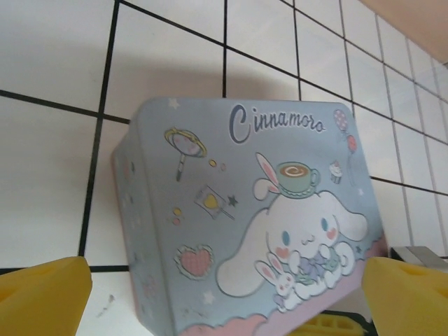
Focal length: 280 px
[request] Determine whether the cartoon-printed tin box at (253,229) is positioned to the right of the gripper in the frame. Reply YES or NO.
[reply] YES.
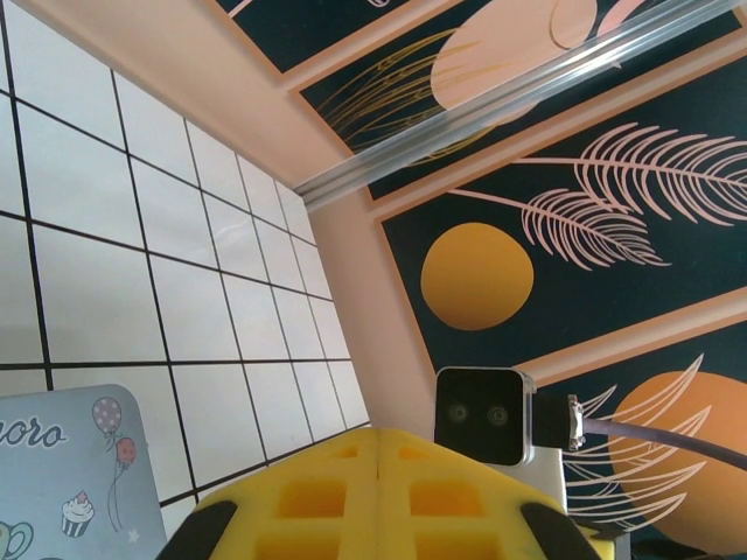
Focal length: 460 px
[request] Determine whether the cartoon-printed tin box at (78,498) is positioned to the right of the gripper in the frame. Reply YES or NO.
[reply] NO.
